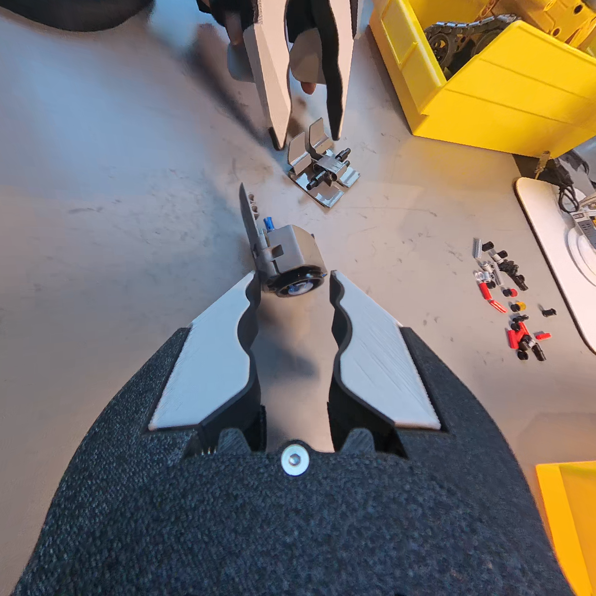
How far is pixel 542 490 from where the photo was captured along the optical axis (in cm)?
17.9

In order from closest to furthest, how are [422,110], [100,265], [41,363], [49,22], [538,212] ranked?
[41,363]
[100,265]
[49,22]
[422,110]
[538,212]

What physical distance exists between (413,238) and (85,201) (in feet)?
0.790

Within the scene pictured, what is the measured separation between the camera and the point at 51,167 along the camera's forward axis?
0.477ft

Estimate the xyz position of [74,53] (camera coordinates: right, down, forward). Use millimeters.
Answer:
(-155, -169, 173)

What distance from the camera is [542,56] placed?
0.206 metres

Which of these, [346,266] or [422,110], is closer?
[346,266]

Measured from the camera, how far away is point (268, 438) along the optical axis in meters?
0.137

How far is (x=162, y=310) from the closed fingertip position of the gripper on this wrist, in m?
0.080

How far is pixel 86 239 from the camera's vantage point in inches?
5.50

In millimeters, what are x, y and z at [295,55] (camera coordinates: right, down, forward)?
(-2, -206, 213)

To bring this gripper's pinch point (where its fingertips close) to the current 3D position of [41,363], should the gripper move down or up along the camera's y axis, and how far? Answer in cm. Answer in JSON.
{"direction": "down", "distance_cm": 4.5}

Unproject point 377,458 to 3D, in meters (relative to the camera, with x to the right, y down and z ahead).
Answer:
(0.016, 0.033, 0.052)

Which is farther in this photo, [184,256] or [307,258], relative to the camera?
[184,256]

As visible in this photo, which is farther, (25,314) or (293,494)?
(25,314)

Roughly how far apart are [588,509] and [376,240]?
20.9 cm

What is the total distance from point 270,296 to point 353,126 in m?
0.202

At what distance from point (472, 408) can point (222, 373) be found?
2.73 inches

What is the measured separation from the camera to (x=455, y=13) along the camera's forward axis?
13.00 inches

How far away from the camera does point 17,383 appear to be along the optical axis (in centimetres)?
11.2

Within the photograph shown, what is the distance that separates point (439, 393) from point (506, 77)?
30.4cm

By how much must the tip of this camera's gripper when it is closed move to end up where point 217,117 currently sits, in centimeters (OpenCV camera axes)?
(-6.3, -12.7, 4.4)

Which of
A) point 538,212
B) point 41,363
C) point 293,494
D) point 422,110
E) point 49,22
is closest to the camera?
point 293,494

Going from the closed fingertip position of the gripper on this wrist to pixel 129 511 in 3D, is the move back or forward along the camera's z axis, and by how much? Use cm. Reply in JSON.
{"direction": "back", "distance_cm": 10.8}

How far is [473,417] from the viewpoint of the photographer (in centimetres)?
6.4

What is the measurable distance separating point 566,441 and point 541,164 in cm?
34.1

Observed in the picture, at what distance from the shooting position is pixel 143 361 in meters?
0.131
